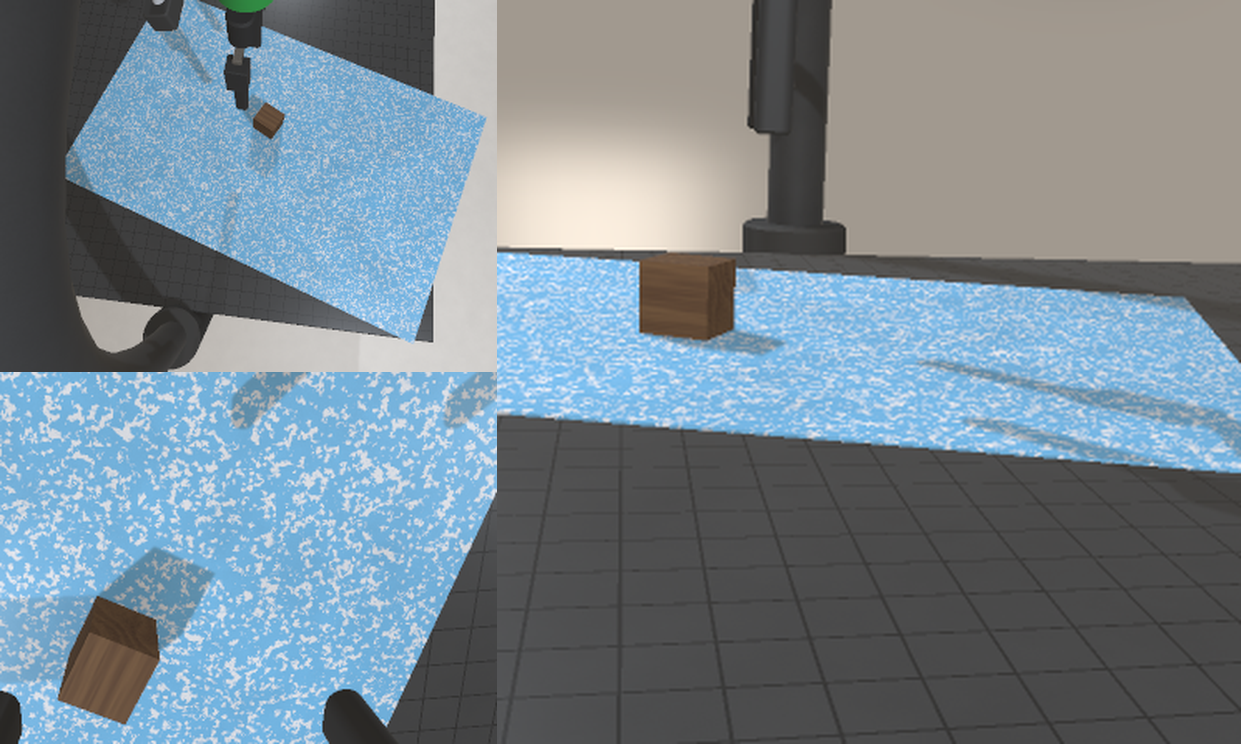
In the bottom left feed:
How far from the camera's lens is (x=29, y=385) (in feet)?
0.576

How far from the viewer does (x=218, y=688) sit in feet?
0.868

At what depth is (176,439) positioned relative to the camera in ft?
0.675

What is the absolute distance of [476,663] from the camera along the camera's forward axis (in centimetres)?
30.8

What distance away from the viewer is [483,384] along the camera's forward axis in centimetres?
24.2
